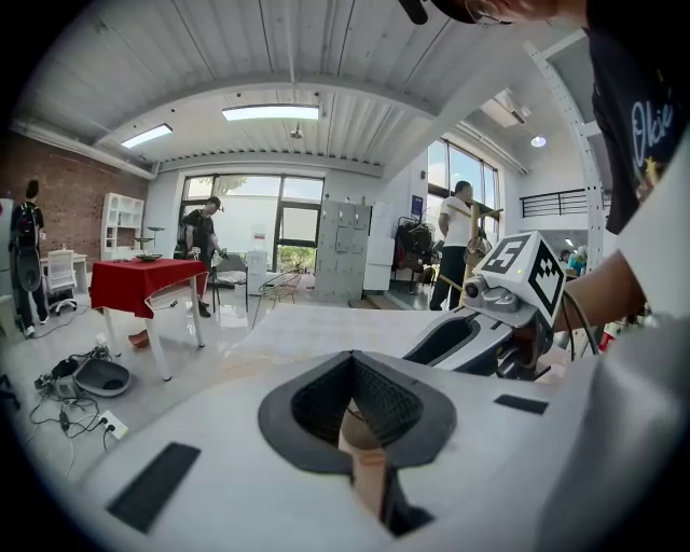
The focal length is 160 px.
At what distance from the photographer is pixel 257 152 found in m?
2.656

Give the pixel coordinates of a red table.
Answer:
[140,283]

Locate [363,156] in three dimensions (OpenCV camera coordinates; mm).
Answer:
(308, -2324, 2872)

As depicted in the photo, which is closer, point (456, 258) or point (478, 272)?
point (478, 272)

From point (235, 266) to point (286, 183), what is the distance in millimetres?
2214

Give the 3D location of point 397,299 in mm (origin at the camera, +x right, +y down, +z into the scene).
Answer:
(808, 448, 2619)

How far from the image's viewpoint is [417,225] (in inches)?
116.37

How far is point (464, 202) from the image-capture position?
153.6 centimetres

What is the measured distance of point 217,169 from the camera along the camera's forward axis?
2.665m

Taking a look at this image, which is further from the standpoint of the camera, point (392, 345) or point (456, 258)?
point (456, 258)

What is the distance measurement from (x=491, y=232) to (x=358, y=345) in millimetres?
6699

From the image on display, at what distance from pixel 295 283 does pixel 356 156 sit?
282.4cm

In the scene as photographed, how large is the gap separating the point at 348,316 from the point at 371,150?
3.279 m

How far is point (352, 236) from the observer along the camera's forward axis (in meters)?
2.927

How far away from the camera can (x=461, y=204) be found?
151.4 centimetres

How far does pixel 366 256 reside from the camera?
9.948ft

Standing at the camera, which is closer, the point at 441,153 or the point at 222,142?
the point at 222,142

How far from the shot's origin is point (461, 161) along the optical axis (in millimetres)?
4010
